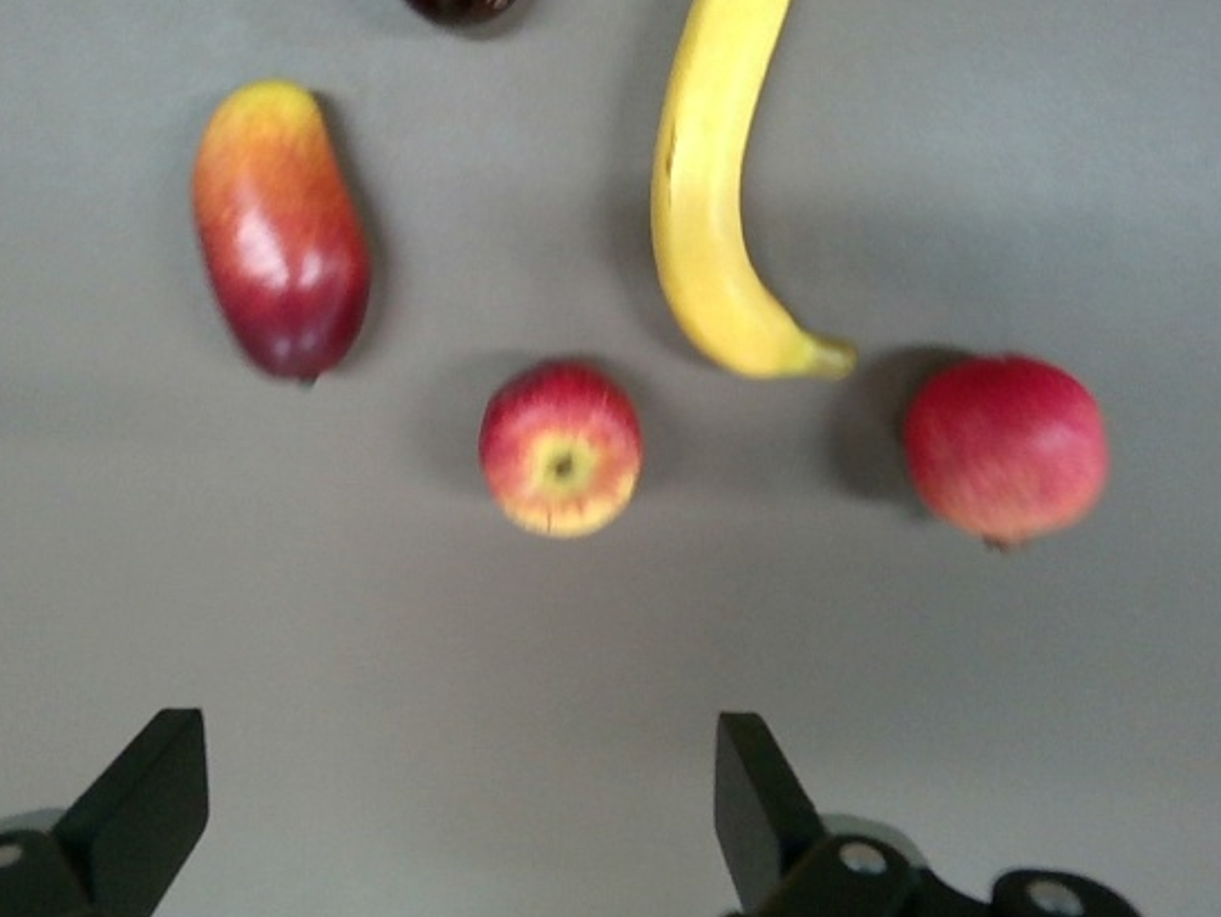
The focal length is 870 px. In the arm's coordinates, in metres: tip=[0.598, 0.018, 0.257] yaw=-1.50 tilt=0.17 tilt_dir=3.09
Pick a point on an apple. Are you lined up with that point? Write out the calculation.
Apple: pixel (560, 448)
Where the gripper would land: (499, 458)
Offset right in the image ≈ 0.025 m
Offset up in the image ≈ 0.004 m
Image right, in the arm's axes = (cos(yaw), sin(yaw)) = (cos(-1.50), sin(-1.50)) = (0.071, -0.997)
Image up, in the arm's axes = (-sin(yaw), cos(yaw)) = (0.997, 0.071)
Move = offset right × image right + offset up × image up = 0.025 × (0.071, -0.997) + 0.004 × (0.997, 0.071) = (0.006, -0.025) m
Target = tip + move = (0.598, 0.018) + (0.006, -0.025) = (0.604, -0.007) m
Length of the move = √(0.006² + (-0.025)²) = 0.026 m
Lined up (within 0.02 m)? 0.026 ≥ 0.02, so no
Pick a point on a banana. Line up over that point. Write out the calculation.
Banana: pixel (718, 164)
Where the gripper would land: (499, 458)
Offset right in the image ≈ 0.089 m
Offset up in the image ≈ 0.115 m
Image right, in the arm's axes = (cos(yaw), sin(yaw)) = (cos(-1.50), sin(-1.50)) = (0.071, -0.997)
Image up, in the arm's axes = (-sin(yaw), cos(yaw)) = (0.997, 0.071)
Move = offset right × image right + offset up × image up = 0.089 × (0.071, -0.997) + 0.115 × (0.997, 0.071) = (0.121, -0.081) m
Target = tip + move = (0.598, 0.018) + (0.121, -0.081) = (0.719, -0.063) m
Length of the move = √(0.121² + (-0.081)²) = 0.146 m
Lined up to begin with (within 0.02 m)? 0.146 ≥ 0.02, so no
